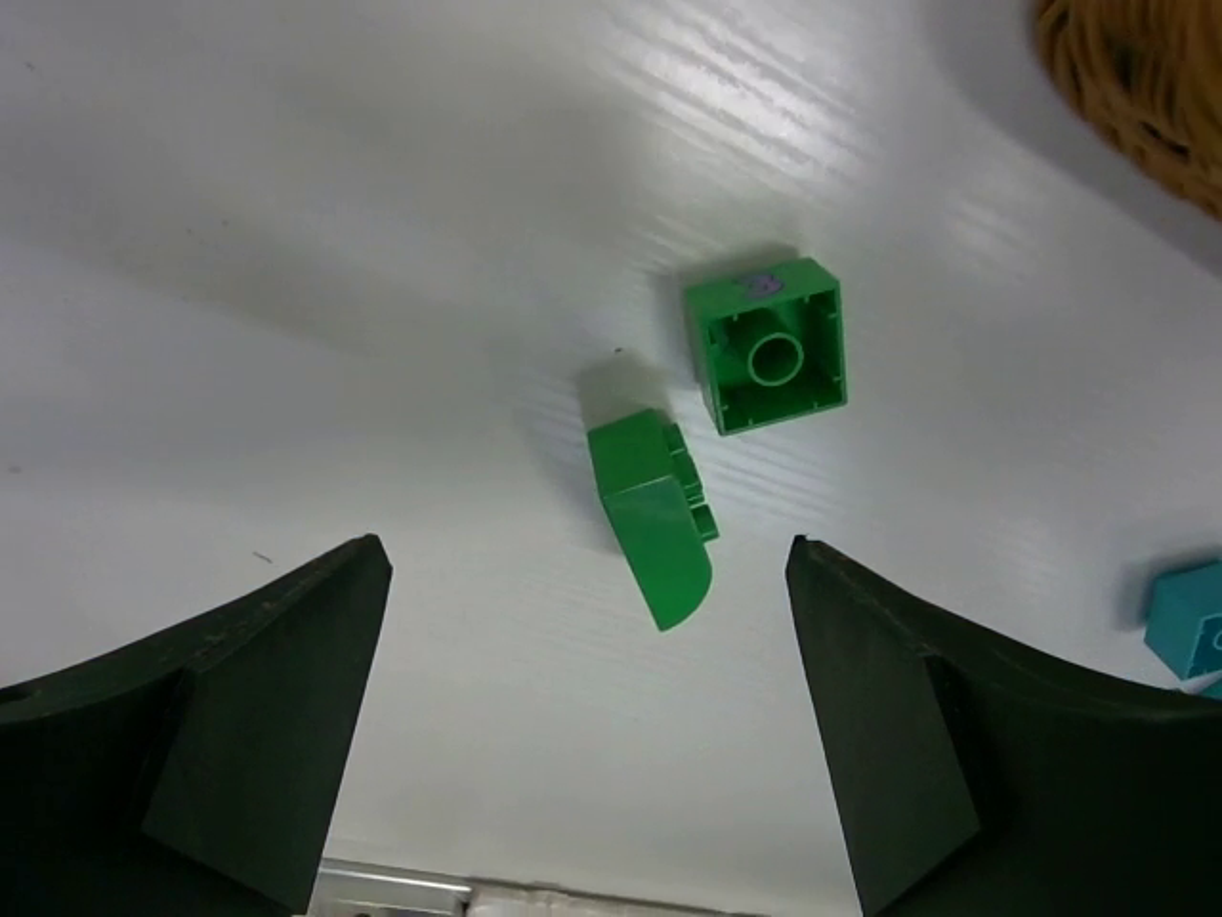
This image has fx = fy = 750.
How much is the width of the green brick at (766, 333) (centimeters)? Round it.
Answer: 3 cm
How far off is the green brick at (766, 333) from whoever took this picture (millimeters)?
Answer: 167 mm
